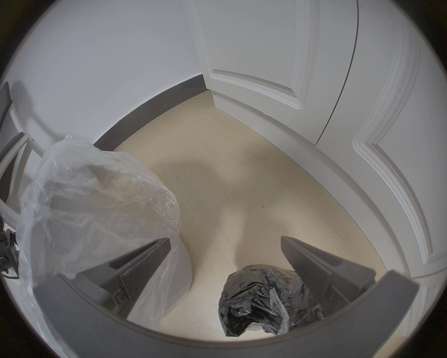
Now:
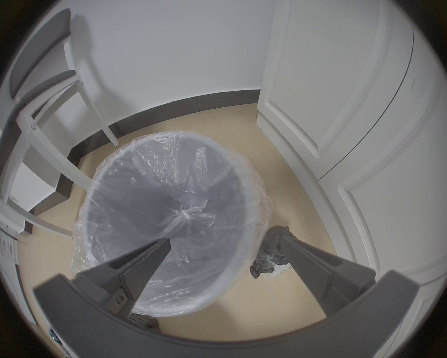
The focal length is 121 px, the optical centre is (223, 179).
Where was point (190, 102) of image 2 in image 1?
[138, 114]
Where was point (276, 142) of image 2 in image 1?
[243, 117]
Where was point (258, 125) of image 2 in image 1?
[217, 107]
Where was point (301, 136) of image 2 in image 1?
[266, 91]
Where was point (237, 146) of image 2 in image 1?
[195, 141]
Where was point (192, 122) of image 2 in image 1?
[145, 134]
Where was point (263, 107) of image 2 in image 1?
[211, 82]
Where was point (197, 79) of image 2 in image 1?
[134, 87]
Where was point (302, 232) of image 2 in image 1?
[315, 232]
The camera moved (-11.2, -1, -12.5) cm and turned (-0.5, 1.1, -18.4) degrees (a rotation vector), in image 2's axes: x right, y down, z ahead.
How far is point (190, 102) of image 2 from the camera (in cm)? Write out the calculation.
Same point in image 1: (138, 114)
Lens distortion: too large to triangulate
Depth ≈ 55.3 cm
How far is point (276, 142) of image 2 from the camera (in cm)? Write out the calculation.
Same point in image 1: (243, 117)
Lens distortion: too large to triangulate
Depth ≈ 47.2 cm
